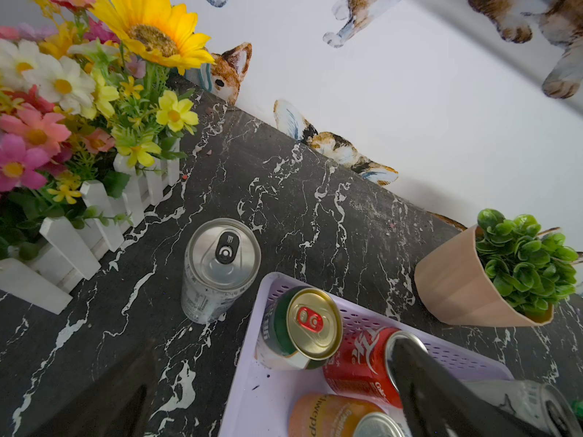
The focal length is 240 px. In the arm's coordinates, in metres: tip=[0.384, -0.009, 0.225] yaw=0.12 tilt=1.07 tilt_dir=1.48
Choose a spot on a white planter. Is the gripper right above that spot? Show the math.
White planter: pixel (42, 281)
Where the gripper would land: (207, 367)
Gap right in the image ~ -0.147 m
Gap up in the image ~ 0.053 m
Image right, in the arm's axes = (cos(yaw), sin(yaw)) = (cos(0.12), sin(0.12)) = (0.993, 0.120)
Image up, in the arm's axes = (-sin(yaw), cos(yaw)) = (-0.120, 0.993)
Move = gap right * image right + gap up * image up = -0.147 * (0.993, 0.120) + 0.053 * (-0.120, 0.993) = (-0.152, 0.035) m
Target = tip + move = (0.384, -0.009) + (-0.152, 0.035) = (0.232, 0.026) m
Length of the move = sqrt((-0.152)**2 + 0.035**2) = 0.156 m
Lined up (within 0.02 m)? 0.156 >= 0.02, so no
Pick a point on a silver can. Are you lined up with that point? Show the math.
Silver can: pixel (221, 255)
Where the gripper would land: (207, 367)
Gap right in the image ~ -0.017 m, after correcting for the viewing angle (in raw pixels, the point is right of the landing spot)
Gap up in the image ~ 0.063 m
Image right, in the arm's axes = (cos(yaw), sin(yaw)) = (cos(0.12), sin(0.12)) = (0.993, 0.120)
Image up, in the arm's axes = (-sin(yaw), cos(yaw)) = (-0.120, 0.993)
Move = gap right * image right + gap up * image up = -0.017 * (0.993, 0.120) + 0.063 * (-0.120, 0.993) = (-0.024, 0.061) m
Target = tip + move = (0.384, -0.009) + (-0.024, 0.061) = (0.360, 0.052) m
Length of the move = sqrt((-0.024)**2 + 0.061**2) = 0.066 m
Lined up (within 0.02 m)? 0.066 >= 0.02, so no
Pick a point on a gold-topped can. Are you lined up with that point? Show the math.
Gold-topped can: pixel (299, 339)
Where the gripper would land: (207, 367)
Gap right in the image ~ 0.058 m
Gap up in the image ~ 0.017 m
Image right, in the arm's axes = (cos(yaw), sin(yaw)) = (cos(0.12), sin(0.12)) = (0.993, 0.120)
Image up, in the arm's axes = (-sin(yaw), cos(yaw)) = (-0.120, 0.993)
Move = gap right * image right + gap up * image up = 0.058 * (0.993, 0.120) + 0.017 * (-0.120, 0.993) = (0.056, 0.024) m
Target = tip + move = (0.384, -0.009) + (0.056, 0.024) = (0.440, 0.015) m
Length of the move = sqrt(0.056**2 + 0.024**2) = 0.061 m
Lined up (within 0.02 m)? 0.061 >= 0.02, so no
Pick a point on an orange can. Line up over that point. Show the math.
Orange can: pixel (323, 414)
Where the gripper would land: (207, 367)
Gap right in the image ~ 0.097 m
Gap up in the image ~ -0.036 m
Image right, in the arm's axes = (cos(yaw), sin(yaw)) = (cos(0.12), sin(0.12)) = (0.993, 0.120)
Image up, in the arm's axes = (-sin(yaw), cos(yaw)) = (-0.120, 0.993)
Move = gap right * image right + gap up * image up = 0.097 * (0.993, 0.120) + (-0.036) * (-0.120, 0.993) = (0.101, -0.024) m
Target = tip + move = (0.384, -0.009) + (0.101, -0.024) = (0.485, -0.033) m
Length of the move = sqrt(0.101**2 + (-0.024)**2) = 0.104 m
Already lined up (within 0.02 m)? 0.104 >= 0.02, so no
